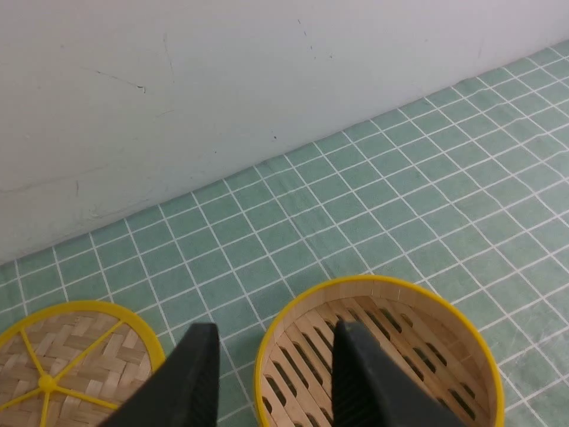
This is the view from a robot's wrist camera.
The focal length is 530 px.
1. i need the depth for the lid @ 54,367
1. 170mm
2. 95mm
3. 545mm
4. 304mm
3.
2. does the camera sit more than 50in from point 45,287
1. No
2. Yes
1.
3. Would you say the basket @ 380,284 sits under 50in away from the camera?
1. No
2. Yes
2.
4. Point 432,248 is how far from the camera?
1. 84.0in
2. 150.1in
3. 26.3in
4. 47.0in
3.
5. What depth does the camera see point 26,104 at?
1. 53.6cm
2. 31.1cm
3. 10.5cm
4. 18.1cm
1.
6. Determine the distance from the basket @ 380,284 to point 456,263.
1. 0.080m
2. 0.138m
2.
